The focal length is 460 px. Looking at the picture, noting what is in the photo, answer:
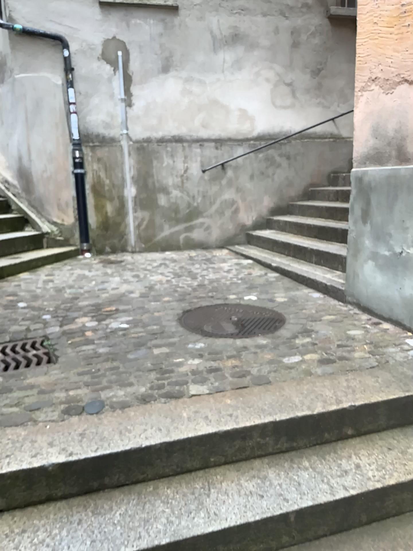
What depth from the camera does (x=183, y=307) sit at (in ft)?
11.3

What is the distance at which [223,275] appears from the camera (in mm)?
4336

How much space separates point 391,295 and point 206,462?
171cm

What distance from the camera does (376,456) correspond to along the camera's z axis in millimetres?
1878

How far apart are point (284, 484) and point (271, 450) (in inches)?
6.6

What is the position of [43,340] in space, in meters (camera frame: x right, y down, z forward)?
(-1.00, 0.44, 2.86)

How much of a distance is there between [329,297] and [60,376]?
6.96ft

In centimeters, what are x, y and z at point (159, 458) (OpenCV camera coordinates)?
(-17, 70, 173)

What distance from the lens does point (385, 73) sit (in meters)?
2.80

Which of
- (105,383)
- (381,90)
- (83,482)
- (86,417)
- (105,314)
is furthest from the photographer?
(105,314)

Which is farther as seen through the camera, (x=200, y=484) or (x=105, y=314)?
(x=105, y=314)

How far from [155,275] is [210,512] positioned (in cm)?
297

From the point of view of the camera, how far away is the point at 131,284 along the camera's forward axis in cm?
411

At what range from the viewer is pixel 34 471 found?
160 cm

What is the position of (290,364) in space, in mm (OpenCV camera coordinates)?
(439, 488, 2398)

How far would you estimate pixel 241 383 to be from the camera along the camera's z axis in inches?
86.3

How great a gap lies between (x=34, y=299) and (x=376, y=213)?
2640 millimetres

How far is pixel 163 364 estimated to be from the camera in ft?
7.99

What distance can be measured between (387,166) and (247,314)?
4.33ft

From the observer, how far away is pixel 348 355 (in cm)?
248

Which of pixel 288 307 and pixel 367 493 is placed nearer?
pixel 367 493

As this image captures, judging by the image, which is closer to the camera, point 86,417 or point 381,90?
point 86,417

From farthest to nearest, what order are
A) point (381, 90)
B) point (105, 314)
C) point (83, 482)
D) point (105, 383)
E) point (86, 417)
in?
point (105, 314) > point (381, 90) > point (105, 383) > point (86, 417) > point (83, 482)
